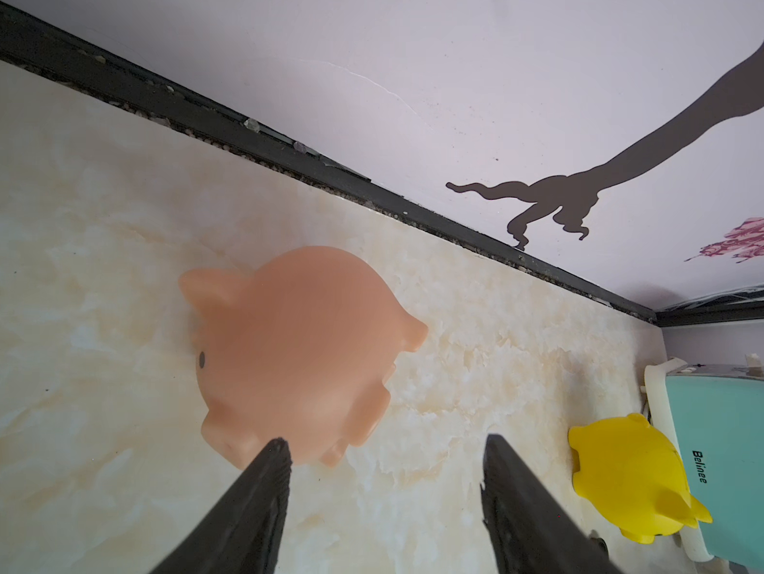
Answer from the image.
Compared with the jaws, the yellow piggy bank is off to the right.
In the wrist camera image, pointing straight at the yellow piggy bank requires the gripper to move down.
The approach depth from the fingertips to the yellow piggy bank is about 15.6 centimetres.
